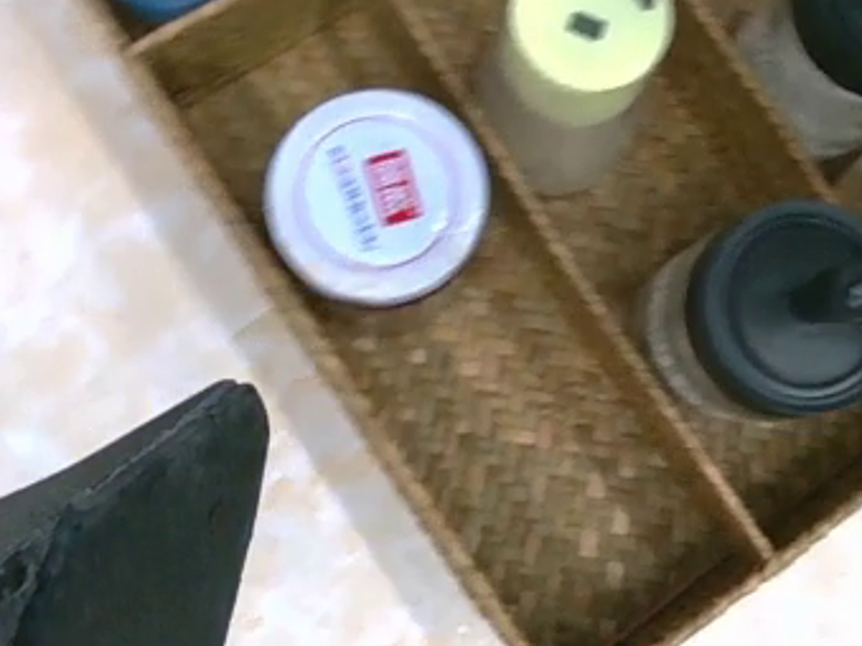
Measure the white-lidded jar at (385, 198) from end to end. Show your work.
Real size ~ 6.3 cm
Edge pixels: (265, 198), (489, 198)
Size in pixels = 489 - 265 = 224 px
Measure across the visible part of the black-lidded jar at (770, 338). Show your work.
Real size ~ 5.9 cm
Edge pixels: (770, 207), (770, 418)
Size in pixels = 418 - 207 = 211 px
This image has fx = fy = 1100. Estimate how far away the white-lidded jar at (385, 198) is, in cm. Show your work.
Depth = focal length * real size / size in pixels = 1100 * 6.3 / 224 = 30.9 cm
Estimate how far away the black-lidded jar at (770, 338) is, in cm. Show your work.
Depth = focal length * real size / size in pixels = 1100 * 5.9 / 211 = 30.8 cm
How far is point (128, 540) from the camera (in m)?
0.10
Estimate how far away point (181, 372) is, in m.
0.39
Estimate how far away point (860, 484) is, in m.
0.38
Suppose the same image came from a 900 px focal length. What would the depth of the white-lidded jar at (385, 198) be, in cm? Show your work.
Depth = focal length * real size / size in pixels = 900 * 6.3 / 224 = 25.3 cm
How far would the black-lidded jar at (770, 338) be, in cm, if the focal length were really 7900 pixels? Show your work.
Depth = focal length * real size / size in pixels = 7900 * 5.9 / 211 = 220.9 cm
